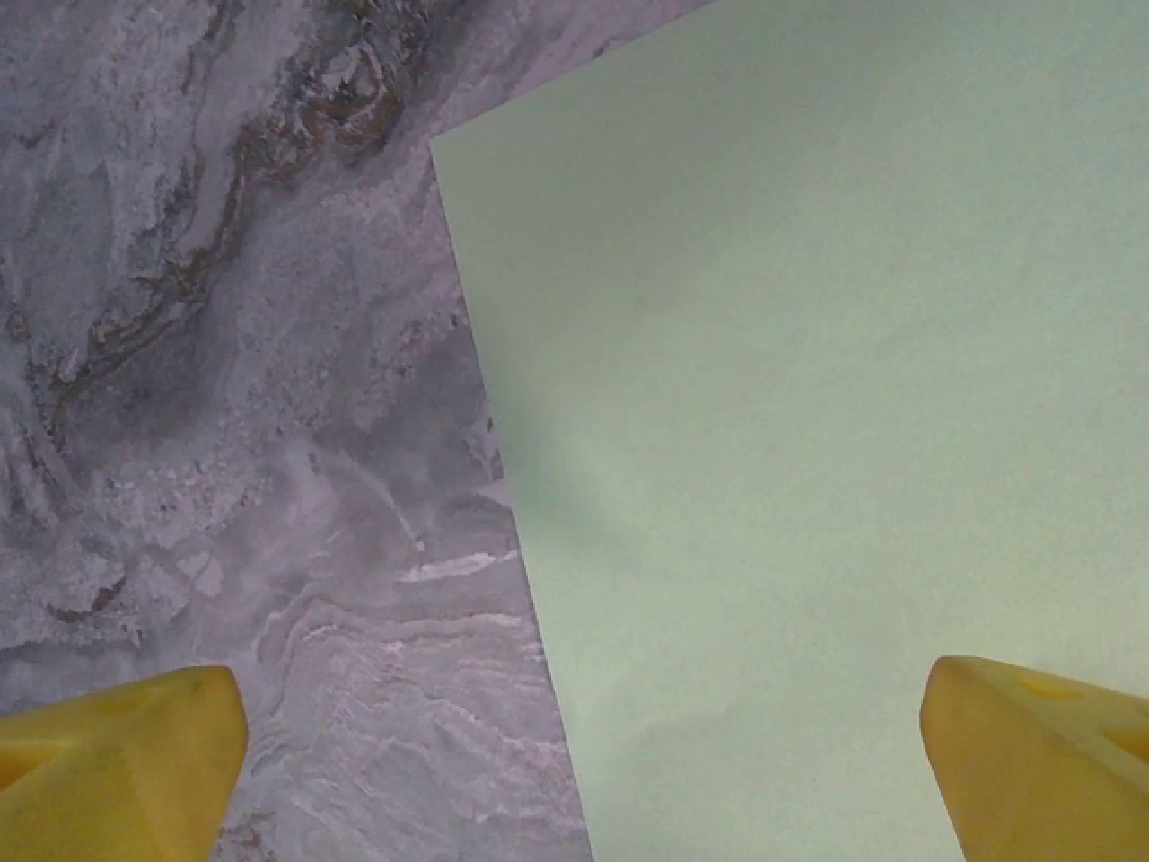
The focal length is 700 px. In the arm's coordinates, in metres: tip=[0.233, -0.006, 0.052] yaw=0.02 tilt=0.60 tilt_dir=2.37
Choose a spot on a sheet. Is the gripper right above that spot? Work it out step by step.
Sheet: pixel (808, 449)
Where the gripper would land: (678, 616)
Error right in the image ≈ 0.024 m
Error up in the image ≈ 0.031 m
Image right, in the arm's axes = (cos(yaw), sin(yaw)) = (cos(0.02), sin(0.02)) = (1.000, 0.020)
Image up, in the arm's axes = (-sin(yaw), cos(yaw)) = (-0.020, 1.000)
Move = error right * image right + error up * image up = 0.024 * (1.000, 0.020) + 0.031 * (-0.020, 1.000) = (0.023, 0.031) m
Target = tip + move = (0.233, -0.006) + (0.023, 0.031) = (0.256, 0.025) m
Length of the move = sqrt(0.023^2 + 0.031^2) = 0.039 m
Lined up (within 0.02 m)? 0.039 >= 0.02, so no
